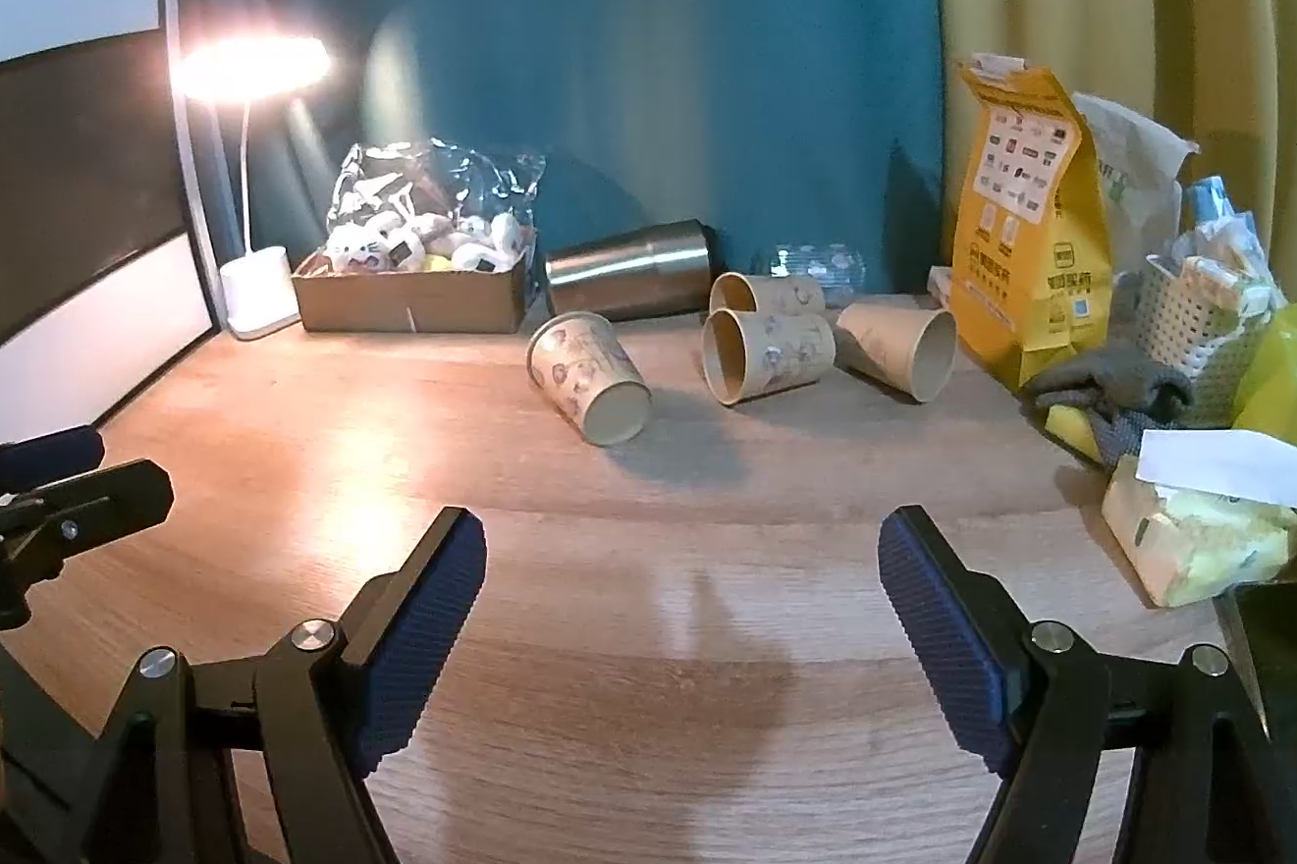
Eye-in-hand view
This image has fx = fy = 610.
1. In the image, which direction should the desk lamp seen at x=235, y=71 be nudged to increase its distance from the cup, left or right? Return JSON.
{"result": "left"}
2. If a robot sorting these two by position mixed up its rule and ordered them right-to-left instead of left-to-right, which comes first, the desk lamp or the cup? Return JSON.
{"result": "the cup"}
